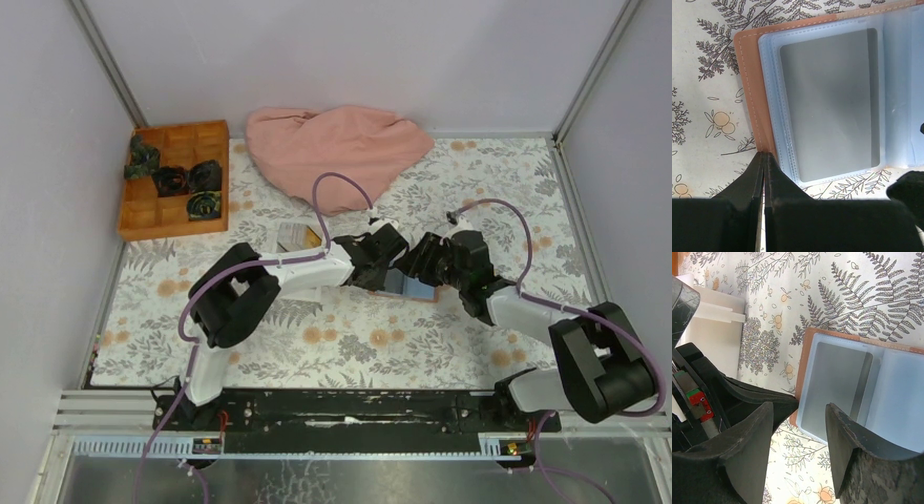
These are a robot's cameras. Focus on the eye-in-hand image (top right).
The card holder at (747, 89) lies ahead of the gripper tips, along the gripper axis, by 0.02 meters.
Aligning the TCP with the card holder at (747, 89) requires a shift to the left.
